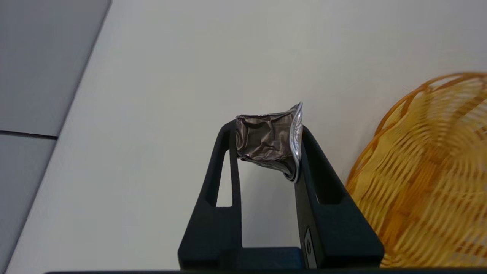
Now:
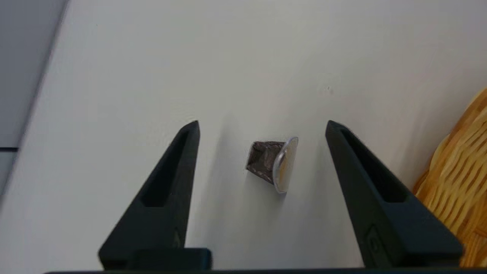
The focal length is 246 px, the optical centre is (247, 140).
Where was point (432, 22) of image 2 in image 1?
[383, 50]
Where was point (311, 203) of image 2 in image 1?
[284, 187]
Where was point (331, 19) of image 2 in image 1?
[307, 43]
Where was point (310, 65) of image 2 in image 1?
[288, 79]
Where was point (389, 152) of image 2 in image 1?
[346, 149]
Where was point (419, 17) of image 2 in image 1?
[374, 46]
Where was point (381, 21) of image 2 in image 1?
[345, 47]
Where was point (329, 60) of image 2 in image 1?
[303, 75]
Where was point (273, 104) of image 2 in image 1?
[258, 108]
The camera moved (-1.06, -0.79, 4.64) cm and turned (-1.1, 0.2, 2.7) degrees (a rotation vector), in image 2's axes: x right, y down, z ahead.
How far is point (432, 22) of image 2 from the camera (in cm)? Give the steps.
Same point in image 1: (383, 50)
Lens distortion: small
With the camera's turn undone = (383, 50) rotated by (1.1, -0.2, -2.7) degrees = (378, 38)
Disparity in x = 378 - 432 = -54 px
Pixels from centre = 378 - 247 = 131 px
Depth = (focal length * move right - pixels from centre * move ahead) / disparity = (246 * (-1.06) - 131 * 4.64) / (-54) = (-260.76 - 607.84) / (-54) = -868.6 / (-54) = 16.1 cm
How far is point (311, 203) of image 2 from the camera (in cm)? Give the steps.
Same point in image 1: (284, 187)
Lens distortion: small
With the camera's turn undone = (284, 187) rotated by (1.1, -0.2, -2.7) degrees = (285, 180)
Disparity in x = 285 - 311 = -26 px
Pixels from centre = 285 - 247 = 38 px
Depth = (focal length * move right - pixels from centre * move ahead) / disparity = (246 * (-1.06) - 38 * 4.64) / (-26) = (-260.76 - 176.32) / (-26) = -437.08 / (-26) = 16.8 cm
